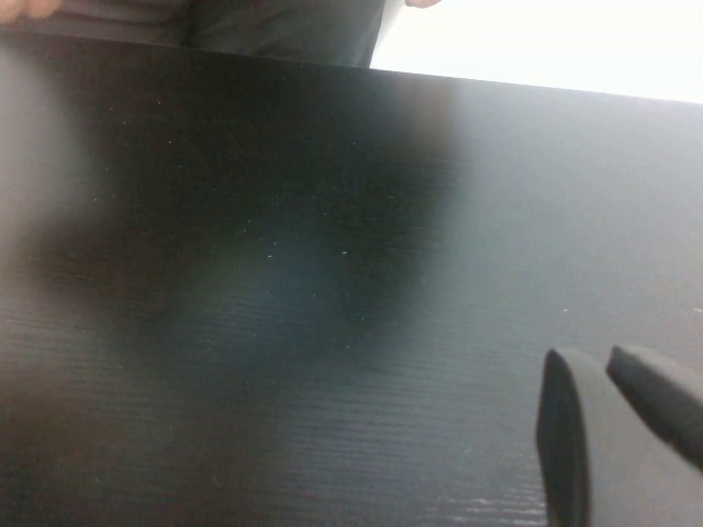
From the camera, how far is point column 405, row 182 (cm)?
about 42.3 cm
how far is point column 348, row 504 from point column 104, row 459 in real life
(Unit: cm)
about 10.4 cm
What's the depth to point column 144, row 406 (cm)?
about 29.9 cm
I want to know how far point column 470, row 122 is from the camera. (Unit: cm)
about 47.3 cm
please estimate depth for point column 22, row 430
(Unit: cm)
about 28.4 cm
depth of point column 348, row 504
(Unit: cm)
about 27.8 cm
